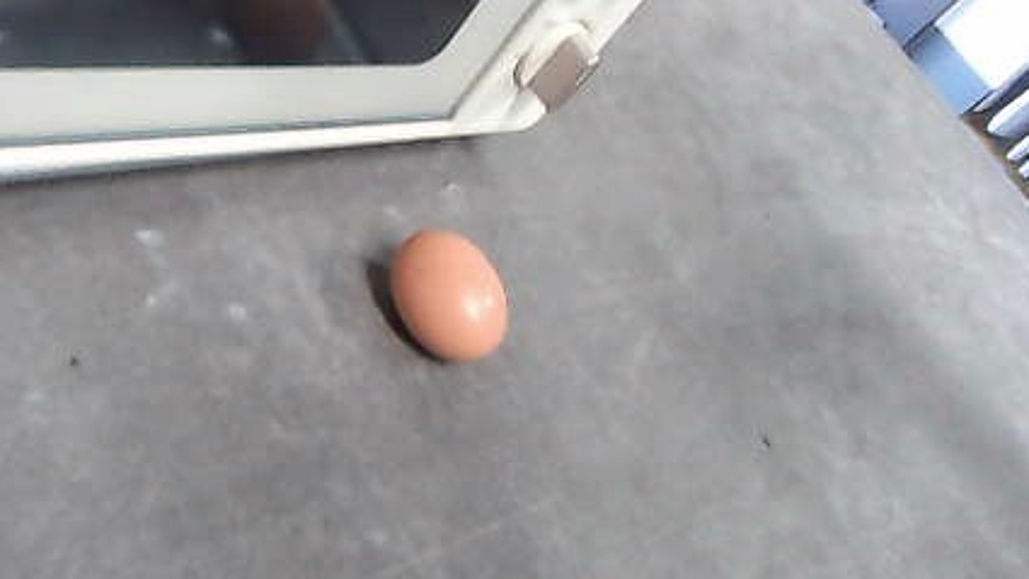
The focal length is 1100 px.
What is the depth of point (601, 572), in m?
0.447
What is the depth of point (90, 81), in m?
0.363
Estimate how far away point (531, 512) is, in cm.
44.7
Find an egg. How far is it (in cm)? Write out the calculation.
Position in the image: (446, 294)
Edge pixels: (416, 233), (478, 356)
Apparent size = sqrt((478 - 416)**2 + (356 - 233)**2) = 138 px
Real size ~ 5.9 cm
Distance = focal length * real size / apparent size = 1100 * 5.9 / 138 = 47.0 cm
